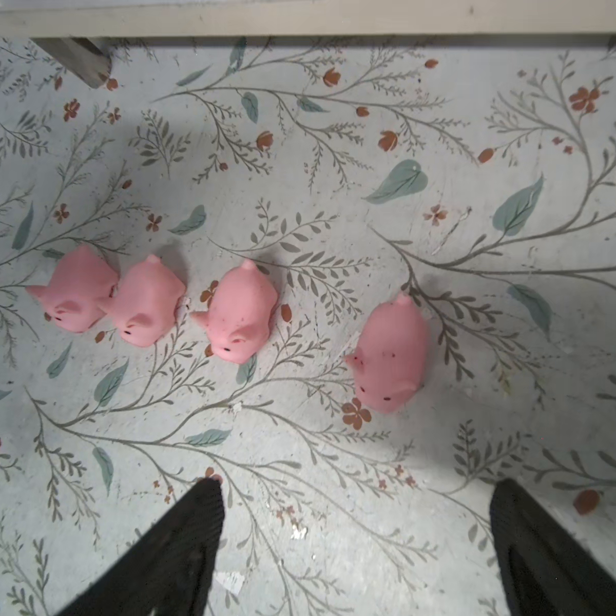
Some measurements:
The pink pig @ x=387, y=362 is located 2 inches from the end effector's fingertips.
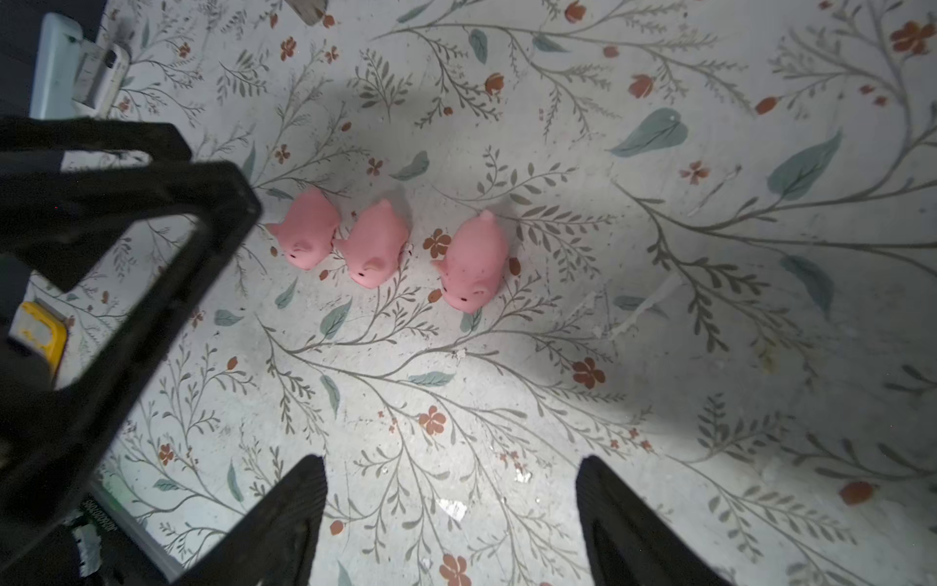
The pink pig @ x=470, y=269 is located 4 inches from the end effector's fingertips.
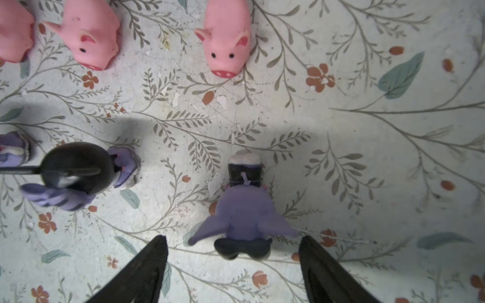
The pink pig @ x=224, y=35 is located 4 inches from the end effector's fingertips.
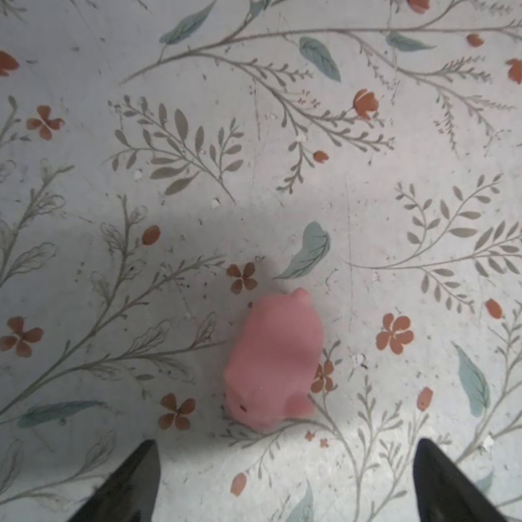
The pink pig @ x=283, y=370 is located 1 inch from the end effector's fingertips.
